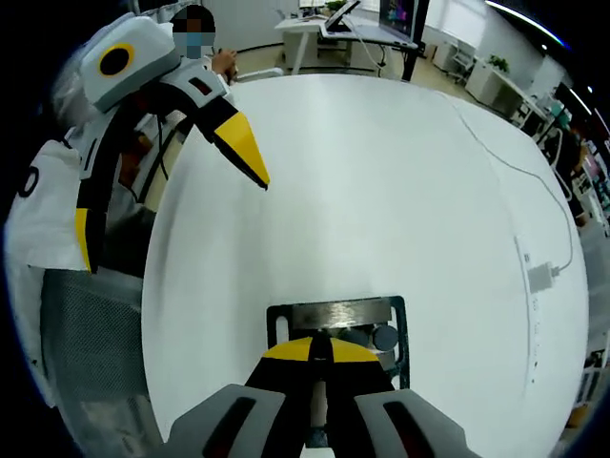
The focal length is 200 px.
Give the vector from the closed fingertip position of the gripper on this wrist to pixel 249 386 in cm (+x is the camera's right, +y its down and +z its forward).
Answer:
(-2.7, -1.1, -6.9)

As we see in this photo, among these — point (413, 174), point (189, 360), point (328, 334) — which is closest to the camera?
point (328, 334)

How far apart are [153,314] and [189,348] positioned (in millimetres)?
68

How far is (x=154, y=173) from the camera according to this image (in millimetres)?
1078

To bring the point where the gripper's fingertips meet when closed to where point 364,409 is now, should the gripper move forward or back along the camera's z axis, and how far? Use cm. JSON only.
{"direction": "back", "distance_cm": 8.0}

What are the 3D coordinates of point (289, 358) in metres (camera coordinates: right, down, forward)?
(-0.011, 0.050, 0.078)

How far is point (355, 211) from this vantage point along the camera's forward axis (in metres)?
0.227

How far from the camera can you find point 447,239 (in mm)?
215

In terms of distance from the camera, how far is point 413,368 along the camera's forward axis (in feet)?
0.541

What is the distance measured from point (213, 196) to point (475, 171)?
1.384ft

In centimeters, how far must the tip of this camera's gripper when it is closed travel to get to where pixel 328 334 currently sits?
1.6

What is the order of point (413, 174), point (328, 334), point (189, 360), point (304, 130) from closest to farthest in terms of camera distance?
1. point (328, 334)
2. point (189, 360)
3. point (413, 174)
4. point (304, 130)

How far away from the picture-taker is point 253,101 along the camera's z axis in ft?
1.044

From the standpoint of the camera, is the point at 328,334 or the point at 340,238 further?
the point at 340,238

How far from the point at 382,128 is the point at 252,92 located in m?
0.292

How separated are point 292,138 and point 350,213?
5.86 inches

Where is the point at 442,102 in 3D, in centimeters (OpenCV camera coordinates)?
(32.2, -35.7, 34.1)

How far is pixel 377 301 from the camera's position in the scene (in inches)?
5.91

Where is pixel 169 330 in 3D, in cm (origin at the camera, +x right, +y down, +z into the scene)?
(-17.0, 10.1, 17.5)

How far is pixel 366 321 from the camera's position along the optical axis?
0.143 meters

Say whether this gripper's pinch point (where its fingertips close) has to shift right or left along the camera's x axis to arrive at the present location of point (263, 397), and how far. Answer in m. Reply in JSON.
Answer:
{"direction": "left", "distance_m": 0.020}

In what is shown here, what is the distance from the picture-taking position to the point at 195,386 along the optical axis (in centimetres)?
15.3

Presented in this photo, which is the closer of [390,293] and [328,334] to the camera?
[328,334]

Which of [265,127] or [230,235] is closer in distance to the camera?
[230,235]

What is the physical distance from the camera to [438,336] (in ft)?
0.577

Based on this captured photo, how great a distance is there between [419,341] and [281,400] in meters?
0.183

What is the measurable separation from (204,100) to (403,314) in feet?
0.810
